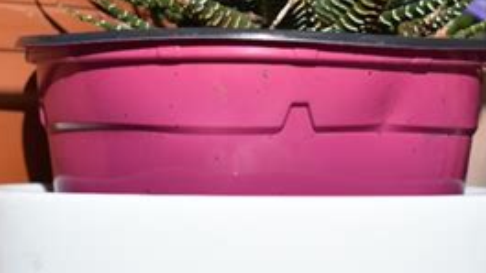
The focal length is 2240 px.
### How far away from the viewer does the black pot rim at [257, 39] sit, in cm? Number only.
56.4

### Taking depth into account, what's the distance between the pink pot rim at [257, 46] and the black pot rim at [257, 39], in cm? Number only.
0.2

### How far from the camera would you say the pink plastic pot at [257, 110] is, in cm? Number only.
56.9

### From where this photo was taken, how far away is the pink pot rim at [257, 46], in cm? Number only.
56.6

